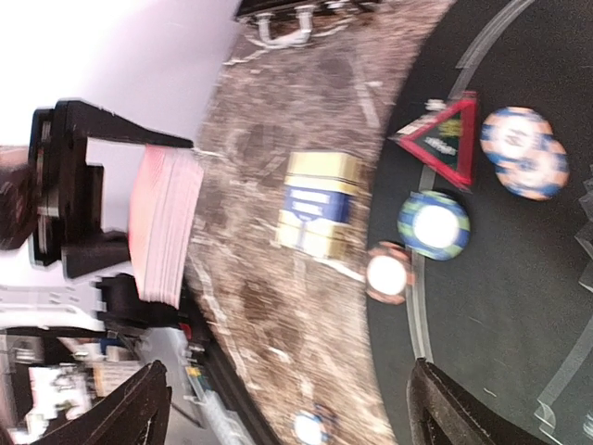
From the camera's point of view, which is nearer: the surface at (246,125) or the red-edged triangle marker at (444,139)?
red-edged triangle marker at (444,139)
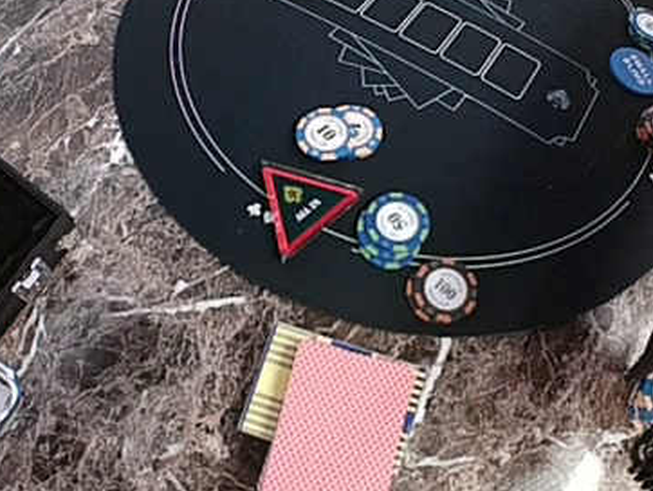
From the camera's point of view, which is nearer: the blue button at (635,69) or the red-backed card deck at (341,428)?
red-backed card deck
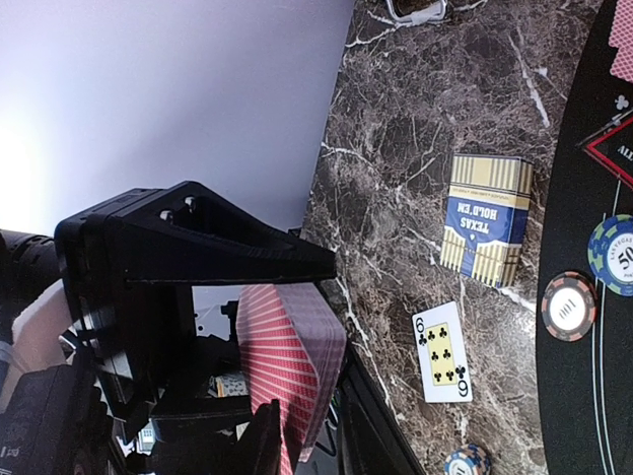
From the camera's point of view, which is nearer: the surface at (335,14) or the deck at (293,351)?
deck at (293,351)
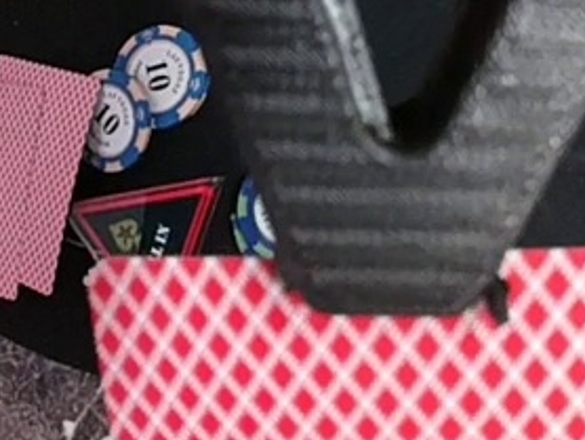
From the camera's point of view, which is nearer: the surface at (390,318) or the surface at (76,293)?
surface at (390,318)
